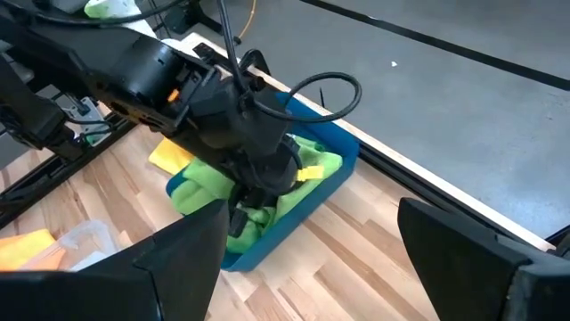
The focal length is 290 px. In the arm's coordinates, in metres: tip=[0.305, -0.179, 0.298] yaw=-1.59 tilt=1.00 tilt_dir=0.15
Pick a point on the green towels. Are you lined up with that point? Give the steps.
Green towels: pixel (329, 165)
Spot straight below the gripper: (359, 319)
Gap right in the image ≈ -0.014 m
Gap up in the image ≈ 0.171 m
Image right, in the arm's axes = (cos(yaw), sin(yaw)) = (cos(-1.59), sin(-1.59)) = (-0.019, -1.000)
Image up, in the arm's axes = (-sin(yaw), cos(yaw)) = (1.000, -0.019)
Move = gap right · image right + gap up · image up = -0.014 · (-0.019, -1.000) + 0.171 · (1.000, -0.019) = (0.171, 0.011) m
Target = tip + move = (0.305, -0.179) + (0.171, 0.011) = (0.476, -0.168) m
Length of the move = √(0.171² + 0.011²) = 0.171 m
Lined up (within 0.02 m)? 0.171 ≥ 0.02, so no
